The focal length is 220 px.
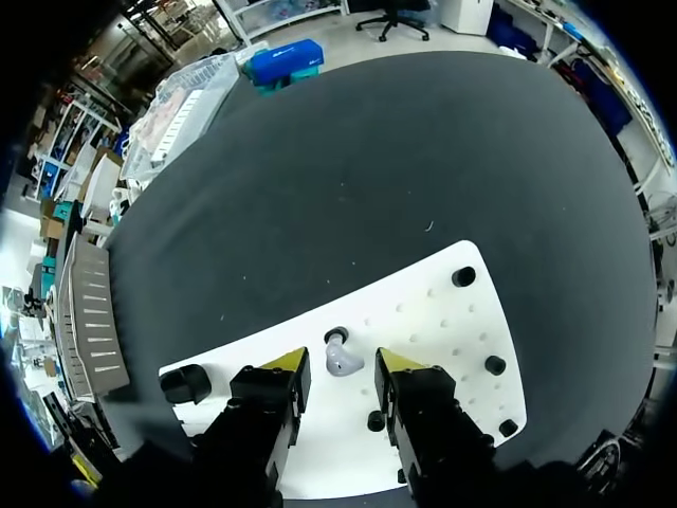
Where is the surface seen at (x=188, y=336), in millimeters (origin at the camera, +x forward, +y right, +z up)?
(157, -137, -62)

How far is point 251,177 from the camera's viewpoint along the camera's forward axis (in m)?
0.164

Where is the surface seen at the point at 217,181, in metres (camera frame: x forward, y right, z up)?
(0.171, -0.116, 0.078)

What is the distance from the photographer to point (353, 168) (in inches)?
5.88

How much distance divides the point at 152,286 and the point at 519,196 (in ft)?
1.149

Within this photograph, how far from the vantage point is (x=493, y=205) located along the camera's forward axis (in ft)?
0.422

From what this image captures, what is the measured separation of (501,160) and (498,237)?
68 mm

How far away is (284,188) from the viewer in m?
0.157

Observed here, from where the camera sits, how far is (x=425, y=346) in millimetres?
118

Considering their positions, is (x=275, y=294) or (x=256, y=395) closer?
(x=256, y=395)

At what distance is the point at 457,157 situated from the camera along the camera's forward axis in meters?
0.138

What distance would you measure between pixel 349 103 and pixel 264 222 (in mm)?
129

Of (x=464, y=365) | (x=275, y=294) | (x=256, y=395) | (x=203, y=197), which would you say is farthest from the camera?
(x=203, y=197)

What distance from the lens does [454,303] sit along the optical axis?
119mm

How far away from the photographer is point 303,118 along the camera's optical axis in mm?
165

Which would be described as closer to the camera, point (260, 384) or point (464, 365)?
point (260, 384)

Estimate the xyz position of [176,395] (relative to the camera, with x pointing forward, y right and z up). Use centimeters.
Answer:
(9.9, -11.2, -8.7)

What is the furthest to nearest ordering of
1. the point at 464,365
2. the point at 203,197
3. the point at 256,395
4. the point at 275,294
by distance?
the point at 203,197
the point at 275,294
the point at 464,365
the point at 256,395

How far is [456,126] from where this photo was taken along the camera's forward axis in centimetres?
14.1

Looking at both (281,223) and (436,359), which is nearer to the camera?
(436,359)

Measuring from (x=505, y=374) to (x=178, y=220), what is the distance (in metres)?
0.303

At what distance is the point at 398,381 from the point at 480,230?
0.112m

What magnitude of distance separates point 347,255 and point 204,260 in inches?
4.75
